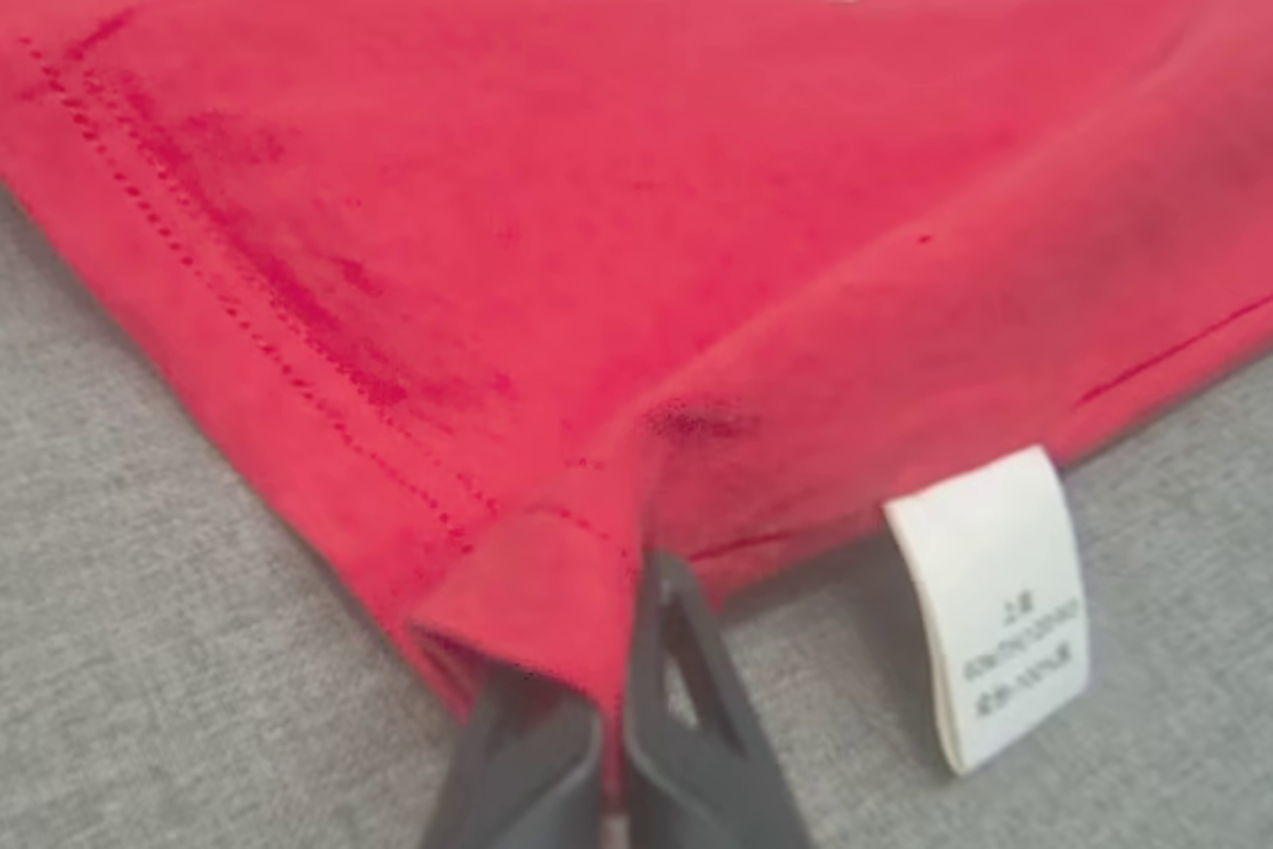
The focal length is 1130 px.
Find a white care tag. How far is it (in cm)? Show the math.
Location: (983, 525)
Endpoints: (967, 475), (1028, 728)
Span in pixels = sqrt((1028 - 967)^2 + (728 - 475)^2) = 260 px
True span ≈ 3.0 cm
Distance = focal length * true span / span in pixels = 1130 * 3.0 / 260 = 13.0 cm
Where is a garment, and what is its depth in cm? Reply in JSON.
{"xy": [678, 67], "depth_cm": 17.1}
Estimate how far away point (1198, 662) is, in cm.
14.1
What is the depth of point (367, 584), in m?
0.12
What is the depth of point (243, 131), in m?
0.14
